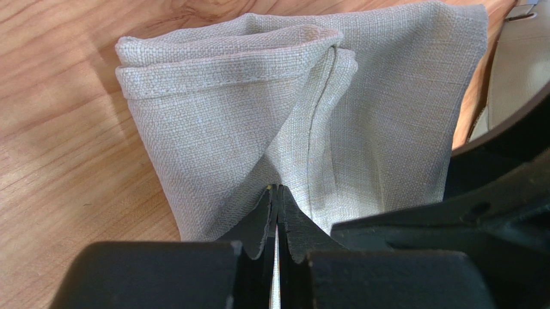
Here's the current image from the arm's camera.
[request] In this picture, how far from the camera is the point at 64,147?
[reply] Around 9.5 cm
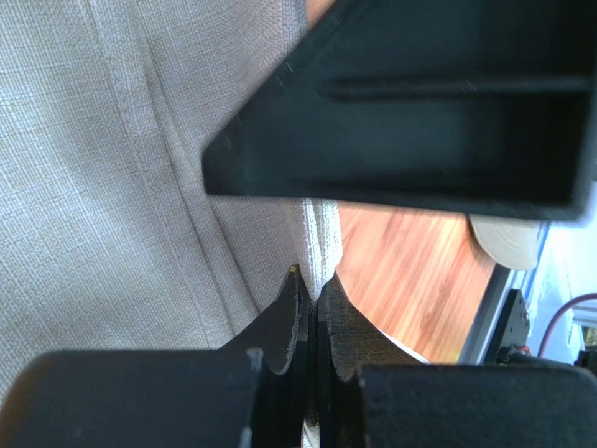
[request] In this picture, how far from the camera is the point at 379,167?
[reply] Around 8.8 cm
